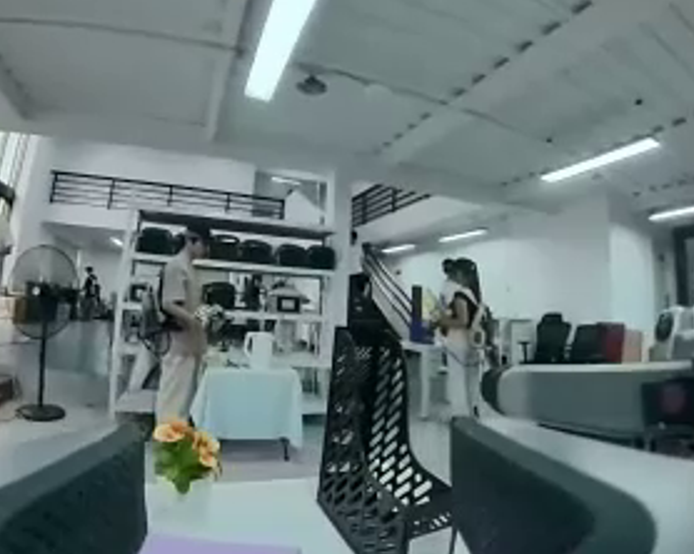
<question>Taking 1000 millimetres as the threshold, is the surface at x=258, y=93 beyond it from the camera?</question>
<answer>Yes</answer>
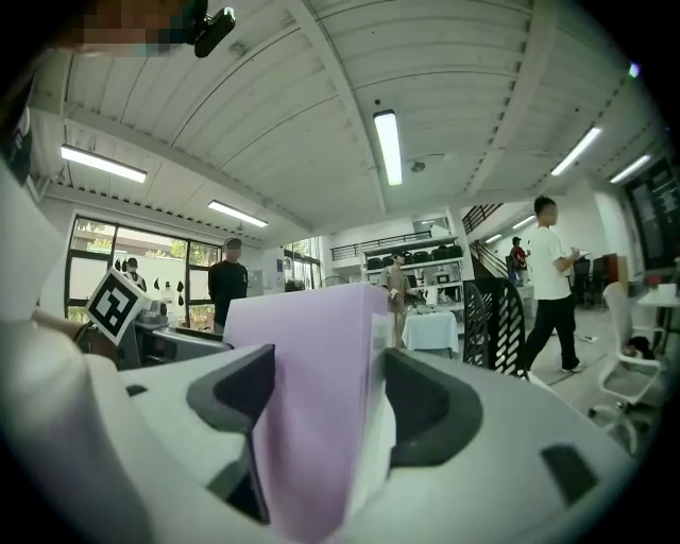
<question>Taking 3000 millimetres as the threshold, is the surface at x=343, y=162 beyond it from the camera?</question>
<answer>No</answer>
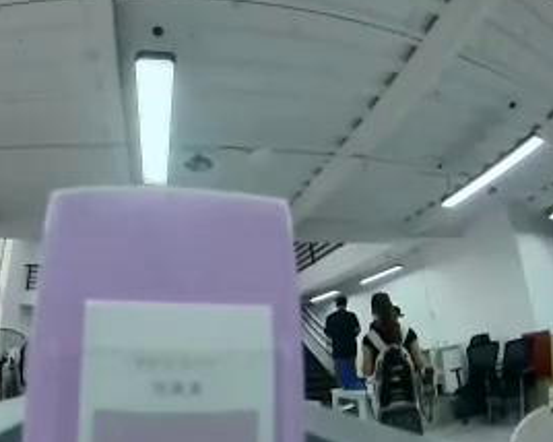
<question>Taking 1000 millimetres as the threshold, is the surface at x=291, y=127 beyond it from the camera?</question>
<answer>Yes</answer>
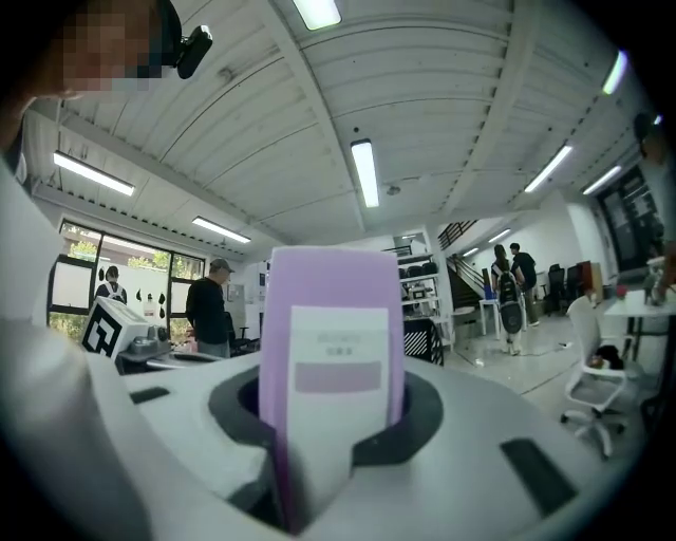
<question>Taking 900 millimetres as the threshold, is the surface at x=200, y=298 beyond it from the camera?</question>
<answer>Yes</answer>
